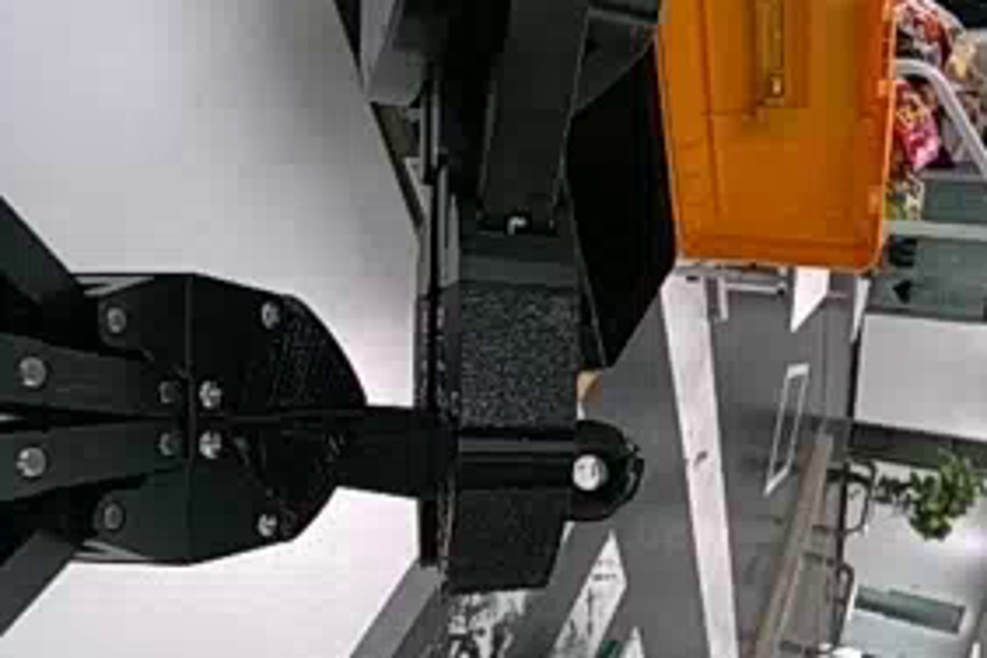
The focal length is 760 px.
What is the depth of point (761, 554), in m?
6.566
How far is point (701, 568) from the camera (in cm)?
468.7
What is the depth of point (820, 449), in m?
8.608
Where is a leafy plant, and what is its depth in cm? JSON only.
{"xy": [939, 495], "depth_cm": 831.3}
